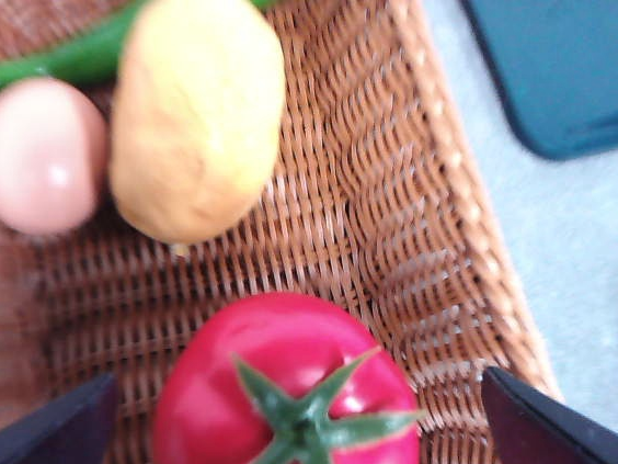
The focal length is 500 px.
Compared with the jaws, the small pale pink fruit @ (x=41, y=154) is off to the left.
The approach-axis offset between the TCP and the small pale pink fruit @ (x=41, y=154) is 6.8 cm.
